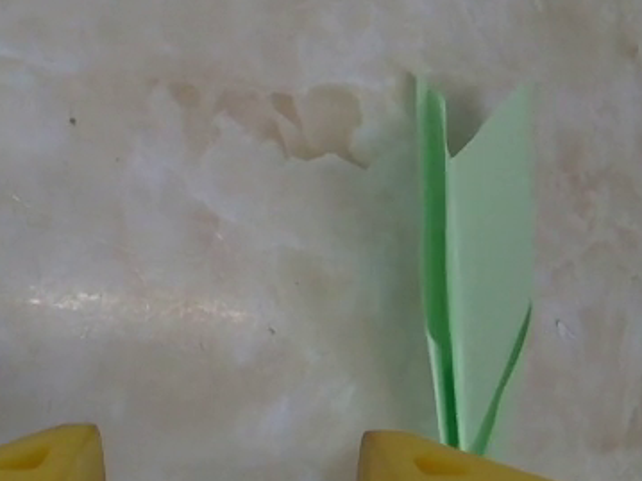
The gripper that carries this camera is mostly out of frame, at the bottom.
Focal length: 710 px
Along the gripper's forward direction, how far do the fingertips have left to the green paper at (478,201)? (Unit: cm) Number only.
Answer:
18.1
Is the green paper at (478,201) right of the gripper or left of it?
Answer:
right
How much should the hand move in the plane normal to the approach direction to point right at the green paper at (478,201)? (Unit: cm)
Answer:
right: 9.7, down: 4.8
